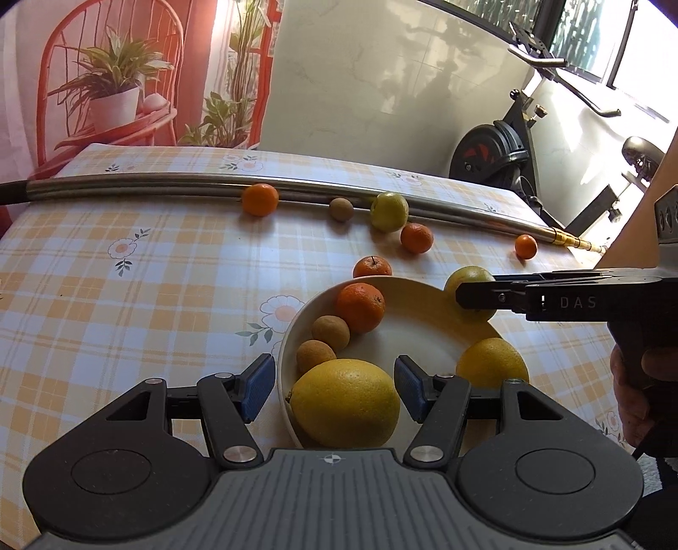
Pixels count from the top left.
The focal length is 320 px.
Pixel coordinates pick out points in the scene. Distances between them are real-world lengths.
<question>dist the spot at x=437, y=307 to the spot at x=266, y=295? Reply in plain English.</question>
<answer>Roughly 5.9 inches.</answer>
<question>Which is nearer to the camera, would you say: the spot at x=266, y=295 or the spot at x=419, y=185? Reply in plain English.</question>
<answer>Looks like the spot at x=266, y=295.</answer>
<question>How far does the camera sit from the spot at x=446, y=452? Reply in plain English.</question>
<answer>The spot at x=446, y=452 sits about 2.4 inches away.</answer>
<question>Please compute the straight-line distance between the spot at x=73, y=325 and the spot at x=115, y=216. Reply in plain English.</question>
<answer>About 5.9 inches.</answer>
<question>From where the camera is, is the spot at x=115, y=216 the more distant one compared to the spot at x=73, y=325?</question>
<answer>yes</answer>
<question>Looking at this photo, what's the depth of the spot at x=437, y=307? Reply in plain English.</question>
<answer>Its depth is about 10.7 inches.</answer>
